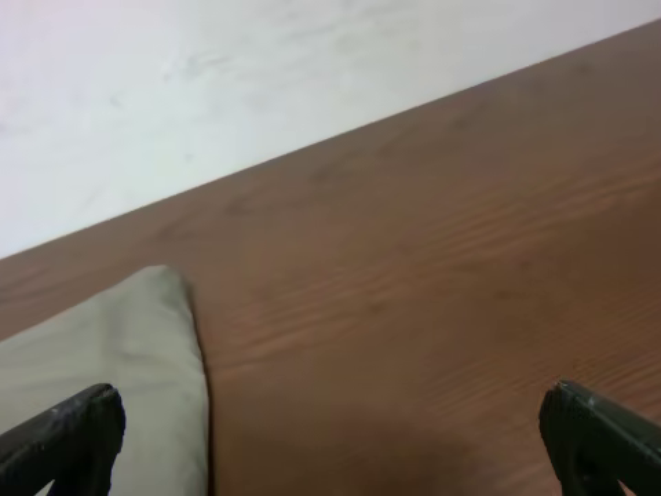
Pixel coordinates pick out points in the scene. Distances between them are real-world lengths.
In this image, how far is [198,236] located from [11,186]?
0.792ft

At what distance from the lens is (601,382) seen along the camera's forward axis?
0.26 metres

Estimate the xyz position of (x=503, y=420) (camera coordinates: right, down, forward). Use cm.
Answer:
(9.9, 9.9, 25.3)

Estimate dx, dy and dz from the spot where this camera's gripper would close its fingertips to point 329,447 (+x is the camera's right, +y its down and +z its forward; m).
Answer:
(0.000, 0.084, 0.169)

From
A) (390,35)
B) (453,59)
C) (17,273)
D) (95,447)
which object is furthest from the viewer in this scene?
(453,59)

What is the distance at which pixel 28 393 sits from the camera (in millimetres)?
314

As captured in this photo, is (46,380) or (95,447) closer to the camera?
(95,447)

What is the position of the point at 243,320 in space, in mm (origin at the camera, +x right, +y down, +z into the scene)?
(-72, 59, 369)

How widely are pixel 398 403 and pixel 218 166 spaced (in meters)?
0.42

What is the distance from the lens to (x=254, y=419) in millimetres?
290

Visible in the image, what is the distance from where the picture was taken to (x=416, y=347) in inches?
12.10

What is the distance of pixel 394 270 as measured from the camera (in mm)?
377

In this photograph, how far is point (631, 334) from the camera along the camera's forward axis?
0.917 ft

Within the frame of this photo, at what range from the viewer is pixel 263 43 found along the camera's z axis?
0.54 metres

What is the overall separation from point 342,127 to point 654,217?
0.39m

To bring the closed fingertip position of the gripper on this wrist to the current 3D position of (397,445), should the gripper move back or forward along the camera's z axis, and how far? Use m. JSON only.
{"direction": "forward", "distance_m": 0.161}

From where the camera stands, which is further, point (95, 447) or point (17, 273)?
point (17, 273)

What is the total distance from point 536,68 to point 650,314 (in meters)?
0.51

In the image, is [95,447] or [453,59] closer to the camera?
[95,447]

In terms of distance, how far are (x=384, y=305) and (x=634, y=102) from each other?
0.42 metres

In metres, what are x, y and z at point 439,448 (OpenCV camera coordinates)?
(0.061, 0.112, 0.249)

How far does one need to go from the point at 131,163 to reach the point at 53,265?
0.495ft

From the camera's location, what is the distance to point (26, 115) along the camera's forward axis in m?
0.49

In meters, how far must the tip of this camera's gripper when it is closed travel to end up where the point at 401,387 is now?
0.20

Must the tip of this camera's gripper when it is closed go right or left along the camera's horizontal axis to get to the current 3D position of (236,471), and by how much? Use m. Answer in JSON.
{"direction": "left", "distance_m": 0.055}

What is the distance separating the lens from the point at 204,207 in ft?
1.79

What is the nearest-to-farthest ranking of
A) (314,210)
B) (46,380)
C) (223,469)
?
(223,469)
(46,380)
(314,210)
